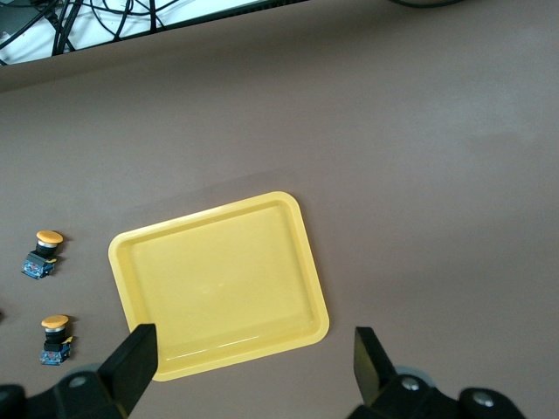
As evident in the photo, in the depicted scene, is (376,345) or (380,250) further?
(380,250)

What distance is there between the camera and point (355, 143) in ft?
1.915

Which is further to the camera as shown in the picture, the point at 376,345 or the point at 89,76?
the point at 89,76

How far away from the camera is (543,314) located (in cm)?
58.5

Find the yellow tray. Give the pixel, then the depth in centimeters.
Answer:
(218,285), 59.7 centimeters

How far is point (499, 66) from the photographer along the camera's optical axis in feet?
1.882

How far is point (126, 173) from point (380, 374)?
0.584m

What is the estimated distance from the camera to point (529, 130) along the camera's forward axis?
1.889 feet

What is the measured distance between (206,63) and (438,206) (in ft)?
1.556

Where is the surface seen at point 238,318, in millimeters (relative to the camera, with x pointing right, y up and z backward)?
(-76, -190, -598)

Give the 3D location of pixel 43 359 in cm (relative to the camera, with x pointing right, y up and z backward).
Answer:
(-41.2, -25.7, -57.8)

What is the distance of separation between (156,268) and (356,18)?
55.8 centimetres

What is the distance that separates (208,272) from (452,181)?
45.4 cm

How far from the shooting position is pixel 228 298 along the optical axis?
1.959 ft

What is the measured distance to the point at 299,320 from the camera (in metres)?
0.596

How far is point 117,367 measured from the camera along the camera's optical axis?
0.114 meters

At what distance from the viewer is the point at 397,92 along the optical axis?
0.579m
